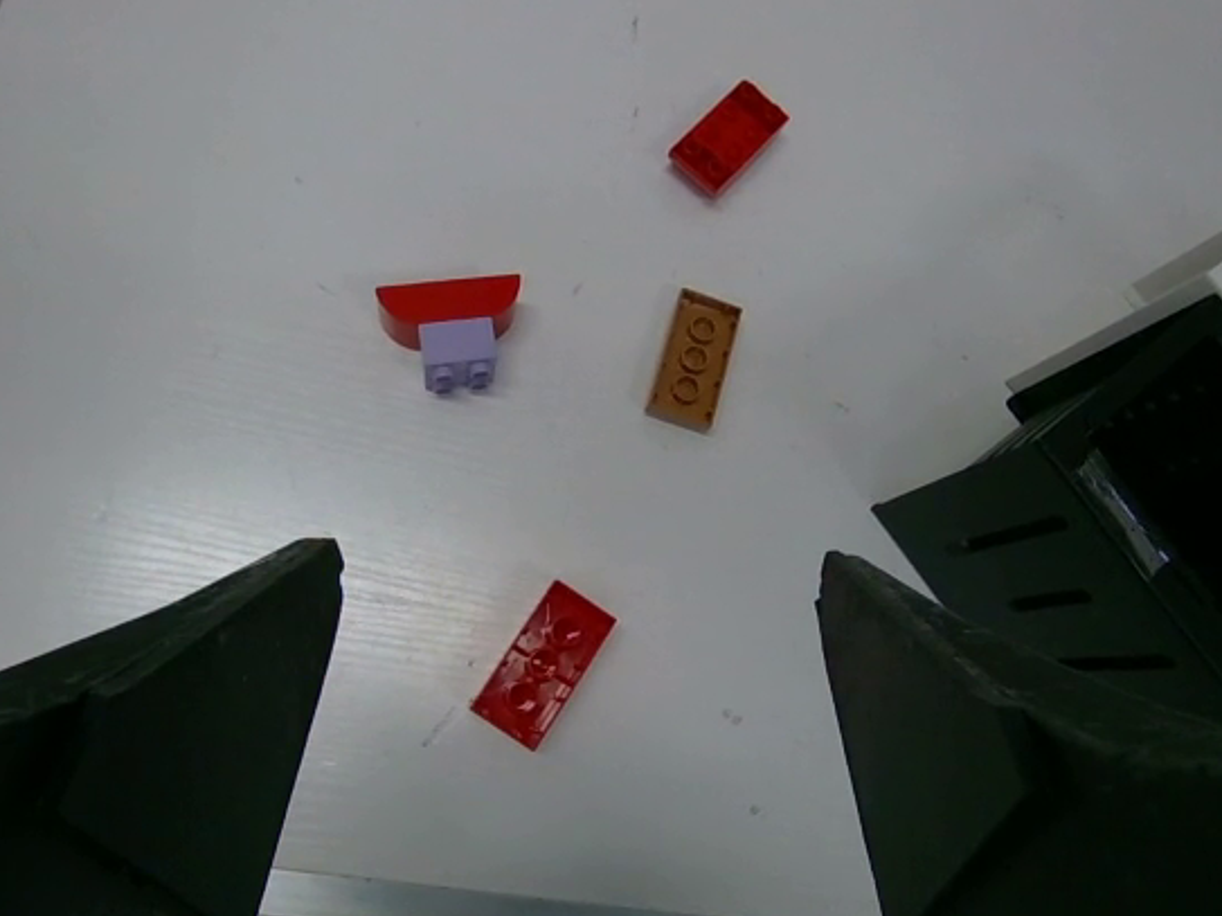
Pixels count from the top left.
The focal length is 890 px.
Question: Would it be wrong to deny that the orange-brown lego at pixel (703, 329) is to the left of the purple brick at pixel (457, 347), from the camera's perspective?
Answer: no

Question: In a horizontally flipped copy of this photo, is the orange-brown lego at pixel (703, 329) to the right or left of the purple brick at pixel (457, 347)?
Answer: left

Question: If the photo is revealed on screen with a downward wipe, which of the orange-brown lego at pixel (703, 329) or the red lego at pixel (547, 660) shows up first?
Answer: the orange-brown lego

